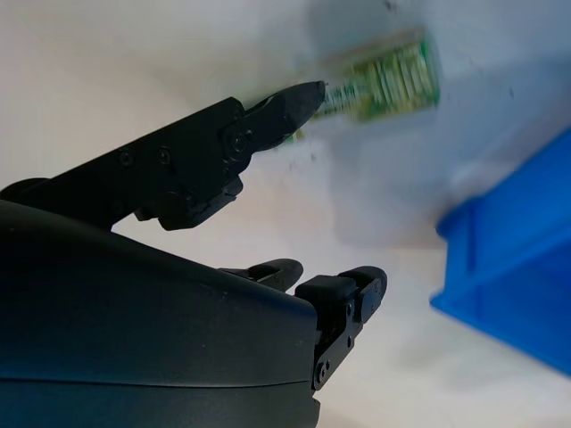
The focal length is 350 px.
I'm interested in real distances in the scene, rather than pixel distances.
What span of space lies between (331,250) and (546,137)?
6.87 inches

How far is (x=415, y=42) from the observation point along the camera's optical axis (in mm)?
191

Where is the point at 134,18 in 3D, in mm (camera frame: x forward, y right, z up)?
(227, -104, 129)

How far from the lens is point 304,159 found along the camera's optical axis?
0.260m

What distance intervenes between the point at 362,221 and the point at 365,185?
0.117 ft

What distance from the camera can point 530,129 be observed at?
0.206m

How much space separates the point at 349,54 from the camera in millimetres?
206

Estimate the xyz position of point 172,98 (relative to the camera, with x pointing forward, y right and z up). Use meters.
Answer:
(0.257, -0.088, 0.086)

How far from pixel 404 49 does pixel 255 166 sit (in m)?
0.133

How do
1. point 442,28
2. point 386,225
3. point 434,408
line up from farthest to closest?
point 434,408 > point 386,225 > point 442,28

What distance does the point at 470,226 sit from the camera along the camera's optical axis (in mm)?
235

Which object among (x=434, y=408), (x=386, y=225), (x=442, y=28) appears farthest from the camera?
(x=434, y=408)

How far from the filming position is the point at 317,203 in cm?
28.4

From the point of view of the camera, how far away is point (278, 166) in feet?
0.885

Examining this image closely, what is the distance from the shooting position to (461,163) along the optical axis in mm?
231

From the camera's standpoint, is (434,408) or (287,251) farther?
(434,408)

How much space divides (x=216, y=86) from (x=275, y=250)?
0.154 metres

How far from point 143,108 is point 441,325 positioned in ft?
1.068

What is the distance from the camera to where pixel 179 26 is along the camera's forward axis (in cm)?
22.2

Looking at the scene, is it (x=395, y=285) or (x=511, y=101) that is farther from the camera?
(x=395, y=285)

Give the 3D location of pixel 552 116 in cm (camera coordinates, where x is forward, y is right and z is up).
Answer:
(19.9, 14.9, 5.7)

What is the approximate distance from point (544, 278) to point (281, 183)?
215 millimetres

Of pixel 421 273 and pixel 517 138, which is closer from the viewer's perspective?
pixel 517 138
